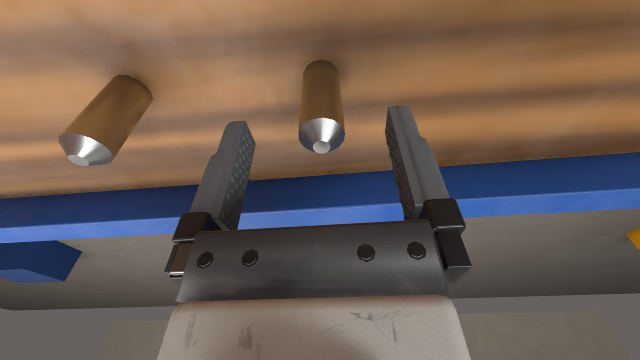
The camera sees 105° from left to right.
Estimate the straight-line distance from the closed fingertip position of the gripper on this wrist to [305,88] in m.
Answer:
0.020

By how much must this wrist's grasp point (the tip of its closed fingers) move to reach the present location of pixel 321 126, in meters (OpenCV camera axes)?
(0.002, 0.004, -0.019)

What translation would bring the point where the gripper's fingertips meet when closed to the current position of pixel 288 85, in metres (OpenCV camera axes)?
(-0.017, -0.030, 0.023)

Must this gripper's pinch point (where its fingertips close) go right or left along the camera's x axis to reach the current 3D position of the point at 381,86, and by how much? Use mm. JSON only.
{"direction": "right", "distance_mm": 39}

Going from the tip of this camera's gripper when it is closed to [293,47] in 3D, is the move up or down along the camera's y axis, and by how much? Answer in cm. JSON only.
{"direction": "up", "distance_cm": 4.3}

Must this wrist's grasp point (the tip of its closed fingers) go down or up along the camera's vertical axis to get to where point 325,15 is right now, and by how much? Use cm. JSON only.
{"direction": "up", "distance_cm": 5.2}

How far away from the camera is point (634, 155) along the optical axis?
0.639 feet

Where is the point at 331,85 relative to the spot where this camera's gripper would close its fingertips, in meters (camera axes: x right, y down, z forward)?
(0.007, -0.020, -0.003)

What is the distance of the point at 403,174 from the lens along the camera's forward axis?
0.096 m

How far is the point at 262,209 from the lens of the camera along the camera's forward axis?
0.204m

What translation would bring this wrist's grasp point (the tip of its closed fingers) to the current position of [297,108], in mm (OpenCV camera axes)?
(-13, -20, 36)

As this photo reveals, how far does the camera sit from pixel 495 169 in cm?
20.2

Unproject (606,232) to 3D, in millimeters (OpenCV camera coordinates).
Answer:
(2594, 475, 2259)

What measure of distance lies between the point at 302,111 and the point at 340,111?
0.059 feet

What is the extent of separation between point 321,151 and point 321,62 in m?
0.056

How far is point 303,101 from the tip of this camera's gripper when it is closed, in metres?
0.014

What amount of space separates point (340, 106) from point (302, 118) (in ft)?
0.067

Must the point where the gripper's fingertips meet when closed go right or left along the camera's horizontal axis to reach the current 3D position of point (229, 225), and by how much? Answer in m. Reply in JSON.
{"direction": "left", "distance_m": 0.034}

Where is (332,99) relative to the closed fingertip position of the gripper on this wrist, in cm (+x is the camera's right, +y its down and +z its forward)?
(0.7, -1.1, -1.0)

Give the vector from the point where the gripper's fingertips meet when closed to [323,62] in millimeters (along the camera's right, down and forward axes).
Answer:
(3, -37, 9)
